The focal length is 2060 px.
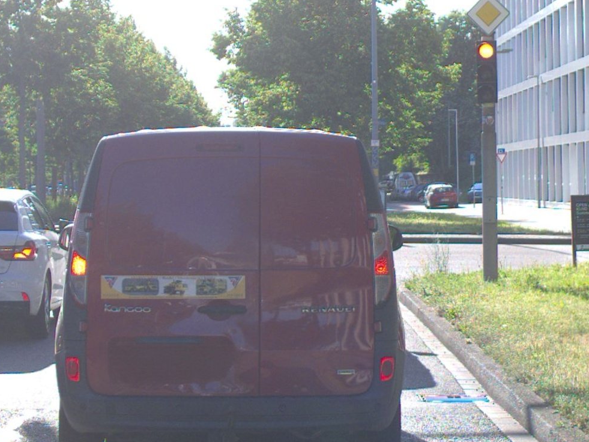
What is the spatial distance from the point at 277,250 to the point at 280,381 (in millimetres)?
628

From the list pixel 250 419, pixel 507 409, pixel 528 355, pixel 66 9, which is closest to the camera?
pixel 250 419

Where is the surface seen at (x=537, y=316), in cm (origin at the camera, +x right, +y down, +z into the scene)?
(239, 94, 2019)

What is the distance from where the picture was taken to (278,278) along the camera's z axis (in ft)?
32.7

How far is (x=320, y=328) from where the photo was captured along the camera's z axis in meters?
9.99

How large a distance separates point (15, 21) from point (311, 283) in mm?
61495

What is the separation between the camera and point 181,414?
986 centimetres

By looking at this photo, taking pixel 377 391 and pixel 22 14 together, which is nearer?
pixel 377 391

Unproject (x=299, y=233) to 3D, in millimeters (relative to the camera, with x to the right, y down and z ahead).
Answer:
(23, 61, 9982)

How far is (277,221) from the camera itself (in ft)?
32.8

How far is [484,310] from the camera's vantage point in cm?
2131

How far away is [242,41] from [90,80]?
5.51m

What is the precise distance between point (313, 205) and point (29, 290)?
934 centimetres

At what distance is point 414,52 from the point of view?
231 feet

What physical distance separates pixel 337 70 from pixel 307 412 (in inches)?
2377

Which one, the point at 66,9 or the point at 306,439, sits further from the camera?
the point at 66,9

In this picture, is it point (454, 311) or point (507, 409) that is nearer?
point (507, 409)

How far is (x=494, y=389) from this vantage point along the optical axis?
50.5 feet

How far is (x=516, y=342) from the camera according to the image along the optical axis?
57.2 feet

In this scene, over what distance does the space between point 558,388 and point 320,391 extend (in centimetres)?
394

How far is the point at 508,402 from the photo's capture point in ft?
48.0

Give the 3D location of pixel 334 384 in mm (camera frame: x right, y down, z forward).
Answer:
(193, 788, 9992)

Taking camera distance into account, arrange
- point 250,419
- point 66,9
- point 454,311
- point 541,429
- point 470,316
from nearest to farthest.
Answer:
point 250,419, point 541,429, point 470,316, point 454,311, point 66,9
